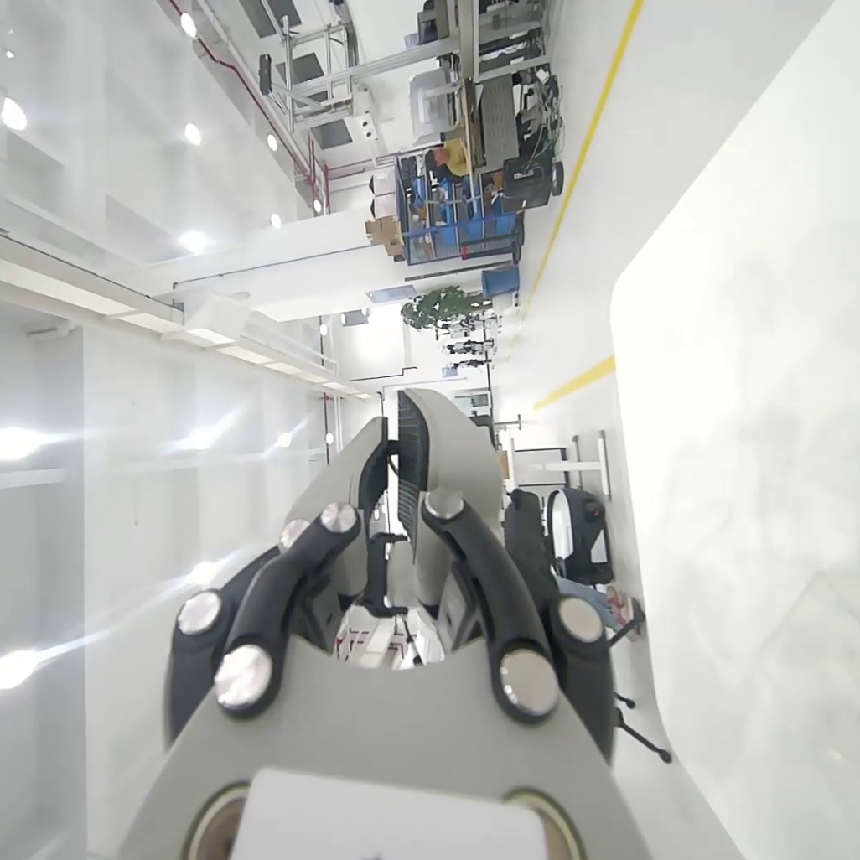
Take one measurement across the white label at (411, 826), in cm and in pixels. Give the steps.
True span ~ 3.8 cm
Opposite edges: (240, 826), (541, 826)
Span in pixels = 541 - 240 = 301 px
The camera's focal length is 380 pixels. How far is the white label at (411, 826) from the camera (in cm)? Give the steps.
Distance = focal length * true span / span in pixels = 380 * 3.8 / 301 = 4.8 cm
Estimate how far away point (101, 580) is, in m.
3.675
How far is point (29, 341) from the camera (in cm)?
379.2
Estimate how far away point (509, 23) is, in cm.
313.7
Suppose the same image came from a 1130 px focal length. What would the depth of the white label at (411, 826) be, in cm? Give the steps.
Distance = focal length * true span / span in pixels = 1130 * 3.8 / 301 = 14.3 cm
